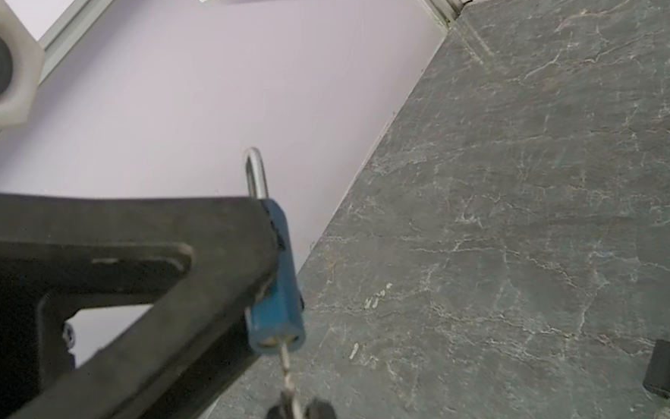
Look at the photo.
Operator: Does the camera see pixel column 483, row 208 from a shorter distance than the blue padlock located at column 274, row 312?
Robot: No
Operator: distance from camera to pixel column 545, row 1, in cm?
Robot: About 61.7cm
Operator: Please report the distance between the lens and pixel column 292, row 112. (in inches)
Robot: About 27.6in
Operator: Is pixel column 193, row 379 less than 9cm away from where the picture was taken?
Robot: No
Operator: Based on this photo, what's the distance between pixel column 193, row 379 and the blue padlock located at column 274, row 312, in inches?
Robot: About 1.1in
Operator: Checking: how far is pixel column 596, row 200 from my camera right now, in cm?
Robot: About 42.5cm
